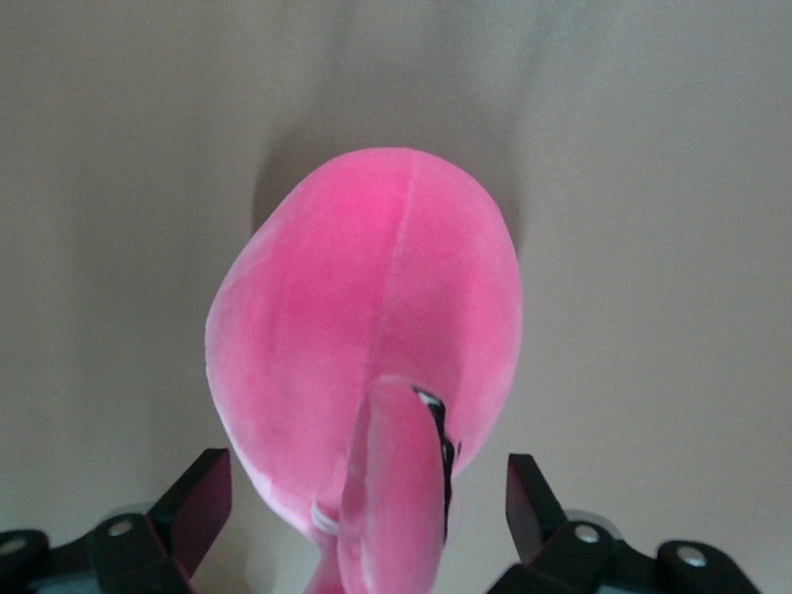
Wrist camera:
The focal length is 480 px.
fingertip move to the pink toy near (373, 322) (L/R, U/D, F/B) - Right: 0.00 m, up: 0.06 m and forward: 0.01 m.
